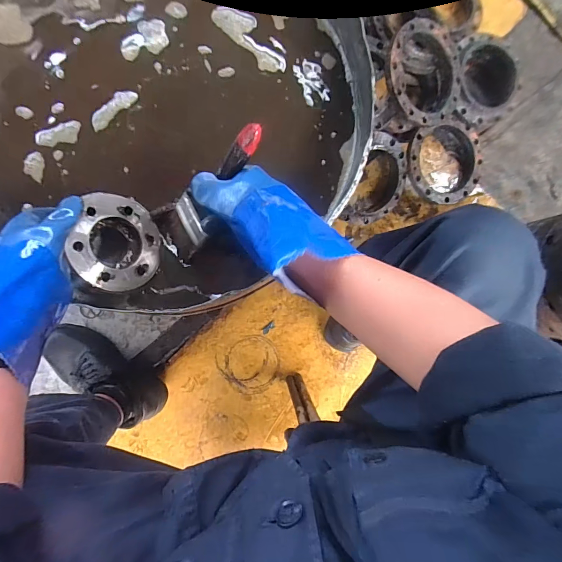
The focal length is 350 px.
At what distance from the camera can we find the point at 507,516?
165 millimetres

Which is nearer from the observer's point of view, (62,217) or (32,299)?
(32,299)

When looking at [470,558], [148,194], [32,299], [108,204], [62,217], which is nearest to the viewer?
[470,558]

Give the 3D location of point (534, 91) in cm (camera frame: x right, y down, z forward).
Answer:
(68.6, -51.3, 96.1)

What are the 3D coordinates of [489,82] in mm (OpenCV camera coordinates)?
(522, -497, 887)

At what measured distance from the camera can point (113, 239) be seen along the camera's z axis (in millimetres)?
482

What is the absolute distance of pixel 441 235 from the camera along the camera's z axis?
38.1cm

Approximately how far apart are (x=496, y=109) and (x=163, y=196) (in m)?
0.83

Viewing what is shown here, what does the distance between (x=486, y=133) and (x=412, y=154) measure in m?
0.29

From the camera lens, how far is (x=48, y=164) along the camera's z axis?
47.8 centimetres

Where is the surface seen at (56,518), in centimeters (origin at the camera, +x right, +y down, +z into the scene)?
(-19.7, 20.7, 31.0)

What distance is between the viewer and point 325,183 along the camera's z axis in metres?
0.51

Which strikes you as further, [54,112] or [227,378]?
[227,378]

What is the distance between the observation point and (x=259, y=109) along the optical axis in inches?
20.10

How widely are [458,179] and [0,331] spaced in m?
0.96

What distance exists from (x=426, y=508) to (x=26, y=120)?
2.032 ft

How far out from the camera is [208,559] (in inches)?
9.90

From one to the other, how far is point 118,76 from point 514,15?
106.7cm

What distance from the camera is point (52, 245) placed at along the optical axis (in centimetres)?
35.6

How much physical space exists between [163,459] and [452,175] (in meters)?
0.96

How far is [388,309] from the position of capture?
11.04 inches

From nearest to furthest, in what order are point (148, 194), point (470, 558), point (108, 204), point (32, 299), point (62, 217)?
point (470, 558) → point (32, 299) → point (62, 217) → point (108, 204) → point (148, 194)

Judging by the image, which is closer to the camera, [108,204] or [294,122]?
[108,204]
